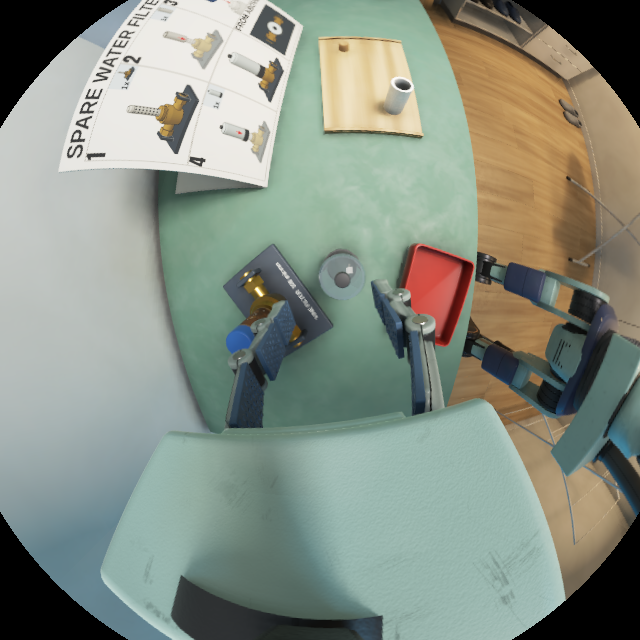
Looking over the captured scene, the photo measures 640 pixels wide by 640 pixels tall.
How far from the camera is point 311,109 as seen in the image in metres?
0.26

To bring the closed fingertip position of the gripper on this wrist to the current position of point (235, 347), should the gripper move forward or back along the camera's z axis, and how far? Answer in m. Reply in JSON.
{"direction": "forward", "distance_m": 0.061}

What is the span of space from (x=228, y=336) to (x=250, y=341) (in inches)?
1.02

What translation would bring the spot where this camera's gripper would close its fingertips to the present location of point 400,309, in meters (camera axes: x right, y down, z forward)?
(0.037, -0.001, -0.047)

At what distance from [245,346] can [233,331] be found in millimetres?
20

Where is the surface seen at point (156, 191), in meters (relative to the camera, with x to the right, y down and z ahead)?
(-0.342, -0.269, 0.328)

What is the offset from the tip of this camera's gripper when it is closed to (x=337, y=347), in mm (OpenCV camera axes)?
(22, 54, 226)

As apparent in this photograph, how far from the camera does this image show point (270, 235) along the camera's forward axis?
13.36 inches

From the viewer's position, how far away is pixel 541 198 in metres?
0.78

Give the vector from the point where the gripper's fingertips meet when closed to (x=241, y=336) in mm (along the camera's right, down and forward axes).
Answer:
(-91, 22, 56)

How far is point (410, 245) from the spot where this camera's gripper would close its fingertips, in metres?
0.23

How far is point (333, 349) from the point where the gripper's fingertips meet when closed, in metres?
0.23

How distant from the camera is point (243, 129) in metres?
0.23

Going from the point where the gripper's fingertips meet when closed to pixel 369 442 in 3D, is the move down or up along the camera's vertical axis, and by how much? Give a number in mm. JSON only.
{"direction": "down", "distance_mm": 29}

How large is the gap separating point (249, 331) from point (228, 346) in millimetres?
30

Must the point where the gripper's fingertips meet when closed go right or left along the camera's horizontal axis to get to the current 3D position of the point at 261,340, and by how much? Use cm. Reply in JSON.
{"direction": "left", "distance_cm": 4.4}

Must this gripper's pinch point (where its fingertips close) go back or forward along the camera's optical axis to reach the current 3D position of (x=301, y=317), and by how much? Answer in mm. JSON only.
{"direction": "forward", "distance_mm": 202}

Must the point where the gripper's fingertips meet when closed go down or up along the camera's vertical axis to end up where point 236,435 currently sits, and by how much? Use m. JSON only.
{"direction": "down", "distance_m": 0.035}

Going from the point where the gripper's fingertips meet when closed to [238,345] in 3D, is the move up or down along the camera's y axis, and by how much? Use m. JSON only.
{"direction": "down", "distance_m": 0.032}

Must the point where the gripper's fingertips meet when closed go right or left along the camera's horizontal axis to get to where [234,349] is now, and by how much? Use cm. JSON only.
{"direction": "left", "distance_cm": 10.2}
